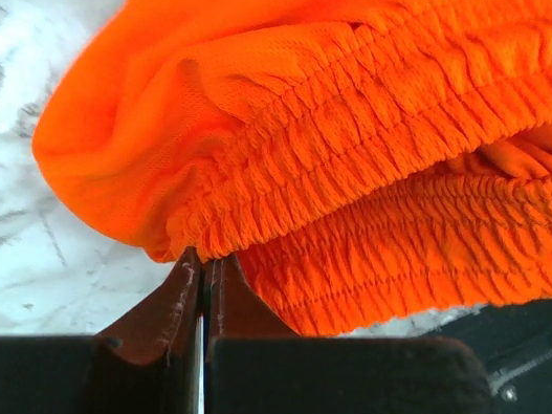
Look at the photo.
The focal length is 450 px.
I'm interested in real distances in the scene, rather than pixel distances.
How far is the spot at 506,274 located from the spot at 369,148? Roughly 70 millimeters
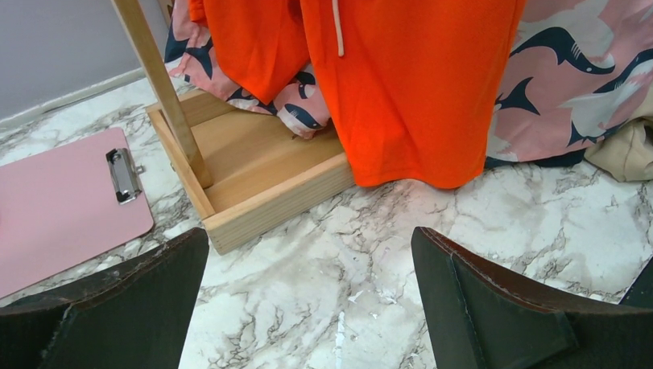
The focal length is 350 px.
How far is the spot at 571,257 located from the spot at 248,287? Roughly 354 millimeters
